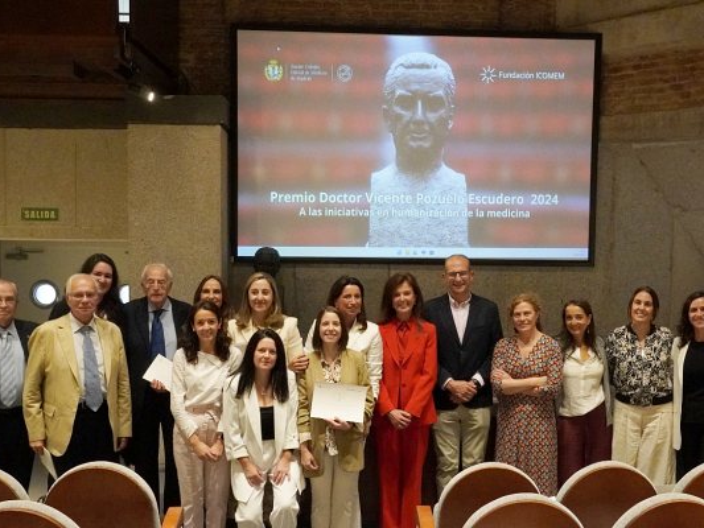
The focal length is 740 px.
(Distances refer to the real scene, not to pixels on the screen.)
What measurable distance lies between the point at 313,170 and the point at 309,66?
92 centimetres

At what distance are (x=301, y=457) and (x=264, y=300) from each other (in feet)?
3.02

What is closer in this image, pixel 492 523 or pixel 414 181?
pixel 492 523

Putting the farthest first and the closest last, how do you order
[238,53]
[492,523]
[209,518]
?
[238,53] → [209,518] → [492,523]

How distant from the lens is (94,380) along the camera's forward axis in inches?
161

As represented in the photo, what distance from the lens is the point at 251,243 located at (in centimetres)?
666

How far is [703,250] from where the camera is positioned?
692cm

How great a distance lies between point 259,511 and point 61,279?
498 centimetres

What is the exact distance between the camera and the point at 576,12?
6837 millimetres

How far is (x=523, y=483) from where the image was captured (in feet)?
9.79

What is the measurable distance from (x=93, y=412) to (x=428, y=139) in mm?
3861

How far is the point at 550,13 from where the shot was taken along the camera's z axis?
22.7ft

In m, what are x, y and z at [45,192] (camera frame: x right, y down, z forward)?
(-2.60, -0.61, 6.35)

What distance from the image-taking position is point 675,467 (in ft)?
14.7

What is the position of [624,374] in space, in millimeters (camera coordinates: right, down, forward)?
(1626, 659, 4422)

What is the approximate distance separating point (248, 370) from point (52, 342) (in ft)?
3.49

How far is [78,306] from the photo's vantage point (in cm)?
404

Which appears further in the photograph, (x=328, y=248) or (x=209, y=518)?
(x=328, y=248)

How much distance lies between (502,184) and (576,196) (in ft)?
2.26

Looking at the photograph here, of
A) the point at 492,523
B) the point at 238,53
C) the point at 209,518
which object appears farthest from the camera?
the point at 238,53

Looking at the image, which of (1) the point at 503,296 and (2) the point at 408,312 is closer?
(2) the point at 408,312

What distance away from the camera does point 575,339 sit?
4513 millimetres

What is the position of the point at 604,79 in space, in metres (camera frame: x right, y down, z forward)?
(2.32, -1.69, 6.79)
